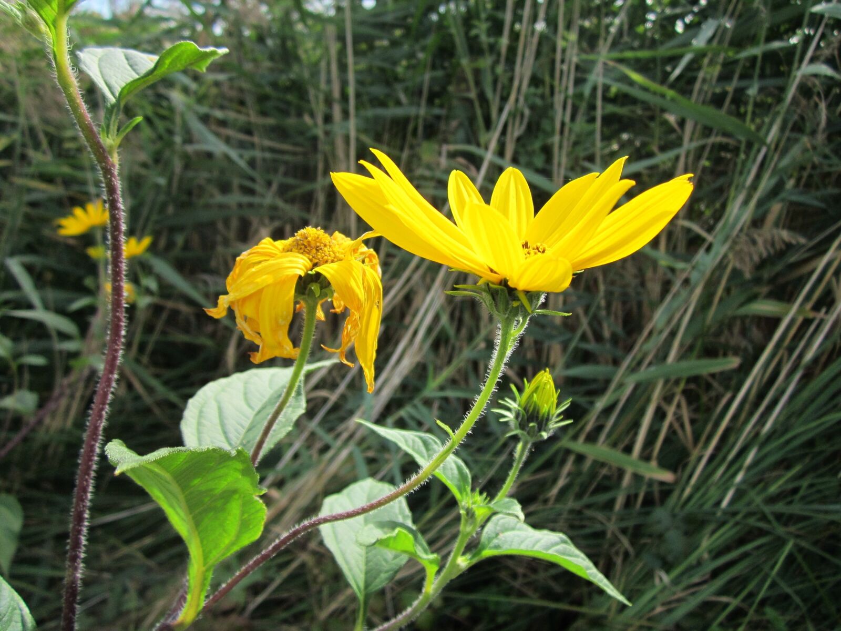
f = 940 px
Question: What's the distance to the green stem seen at 414,482 from the camera position? A rough figure will do.
Answer: 21 centimetres from the camera.

Question: Looking at this photo, what's the depth of the yellow petal seen at 386,217? A rough figure will do.
Answer: Roughly 21 centimetres.

